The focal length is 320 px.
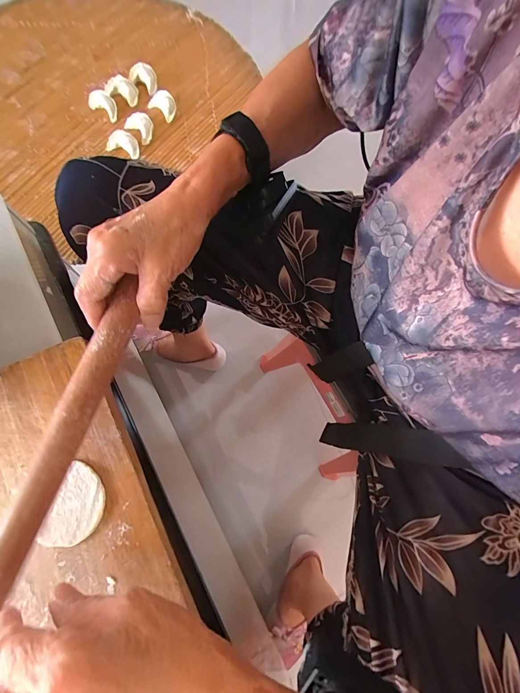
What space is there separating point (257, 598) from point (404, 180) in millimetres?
727

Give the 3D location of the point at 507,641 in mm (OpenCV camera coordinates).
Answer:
(189, 225, 244)

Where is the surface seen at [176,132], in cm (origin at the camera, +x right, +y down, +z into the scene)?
(-15.2, -39.2, 58.6)

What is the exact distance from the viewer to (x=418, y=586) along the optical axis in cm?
27.3

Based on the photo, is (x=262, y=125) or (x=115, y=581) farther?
(x=262, y=125)

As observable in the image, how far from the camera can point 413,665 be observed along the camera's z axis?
24.6cm

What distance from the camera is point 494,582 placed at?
0.261m

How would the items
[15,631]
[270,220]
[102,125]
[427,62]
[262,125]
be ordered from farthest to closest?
[102,125] → [270,220] → [262,125] → [427,62] → [15,631]

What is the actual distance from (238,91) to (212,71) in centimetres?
6.0

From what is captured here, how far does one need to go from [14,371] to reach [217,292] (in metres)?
0.211

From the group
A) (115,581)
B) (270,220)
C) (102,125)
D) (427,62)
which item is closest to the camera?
(427,62)

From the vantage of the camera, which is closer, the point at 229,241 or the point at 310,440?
the point at 229,241

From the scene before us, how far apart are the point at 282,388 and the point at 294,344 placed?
0.264 m

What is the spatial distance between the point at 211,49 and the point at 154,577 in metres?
0.852

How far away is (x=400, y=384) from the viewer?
0.261 metres

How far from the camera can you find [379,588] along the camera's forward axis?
0.280 meters

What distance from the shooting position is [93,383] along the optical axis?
234 mm

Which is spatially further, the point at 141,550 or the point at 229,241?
the point at 229,241

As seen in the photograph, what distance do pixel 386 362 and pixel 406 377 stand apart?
0.068ft

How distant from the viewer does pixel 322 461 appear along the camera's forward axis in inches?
27.81

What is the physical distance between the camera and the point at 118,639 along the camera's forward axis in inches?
6.18

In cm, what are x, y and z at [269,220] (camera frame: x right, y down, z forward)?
(1.0, -12.5, 32.0)

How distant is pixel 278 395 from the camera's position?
75.6cm
